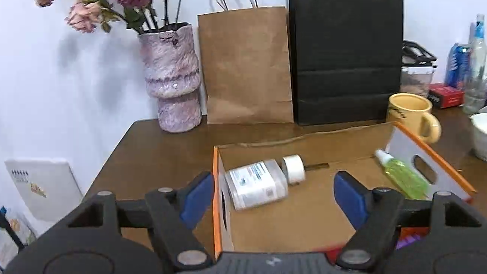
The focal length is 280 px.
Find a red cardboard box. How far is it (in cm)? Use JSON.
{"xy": [443, 97], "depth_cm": 66.0}
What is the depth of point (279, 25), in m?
0.601
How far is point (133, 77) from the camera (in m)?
0.679
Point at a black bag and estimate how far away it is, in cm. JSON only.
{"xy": [346, 26], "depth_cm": 56.5}
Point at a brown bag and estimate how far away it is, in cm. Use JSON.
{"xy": [244, 44], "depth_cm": 61.2}
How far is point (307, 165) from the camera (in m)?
0.484
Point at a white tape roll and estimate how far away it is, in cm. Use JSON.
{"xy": [291, 164], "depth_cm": 42.6}
